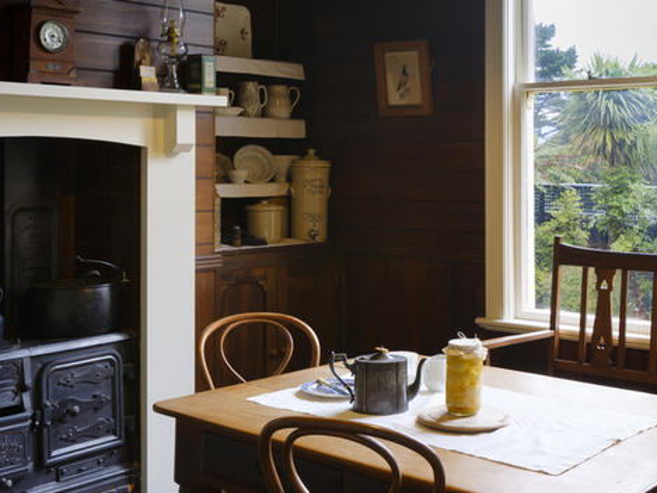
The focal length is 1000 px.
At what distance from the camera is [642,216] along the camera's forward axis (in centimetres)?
345

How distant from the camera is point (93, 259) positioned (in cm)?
381

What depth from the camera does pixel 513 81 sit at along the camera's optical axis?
3.77 m

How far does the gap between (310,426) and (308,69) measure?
122 inches

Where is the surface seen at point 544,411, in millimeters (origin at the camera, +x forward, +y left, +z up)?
(2162, -474, -363)

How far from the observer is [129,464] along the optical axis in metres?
3.66

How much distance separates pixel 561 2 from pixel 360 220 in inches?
51.0

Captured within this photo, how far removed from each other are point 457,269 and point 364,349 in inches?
25.2

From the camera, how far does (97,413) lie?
11.6 feet

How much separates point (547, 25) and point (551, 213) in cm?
71

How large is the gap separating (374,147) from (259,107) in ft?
1.68

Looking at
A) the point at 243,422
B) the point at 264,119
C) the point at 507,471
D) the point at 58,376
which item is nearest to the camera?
the point at 507,471

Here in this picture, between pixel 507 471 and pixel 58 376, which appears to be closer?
pixel 507 471

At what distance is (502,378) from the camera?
2522 millimetres

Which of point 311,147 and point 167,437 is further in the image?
point 311,147

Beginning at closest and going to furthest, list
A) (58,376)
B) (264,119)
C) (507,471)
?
(507,471) < (58,376) < (264,119)

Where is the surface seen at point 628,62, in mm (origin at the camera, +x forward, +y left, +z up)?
(3439, -1057, 653)

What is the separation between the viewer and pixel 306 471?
2.00m

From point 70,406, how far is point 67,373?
0.37 feet

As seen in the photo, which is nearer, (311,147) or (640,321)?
(640,321)

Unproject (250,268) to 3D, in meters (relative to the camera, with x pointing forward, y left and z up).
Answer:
(4.11, 0.31, -0.09)

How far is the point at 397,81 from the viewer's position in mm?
4113

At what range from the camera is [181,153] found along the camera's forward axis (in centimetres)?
363
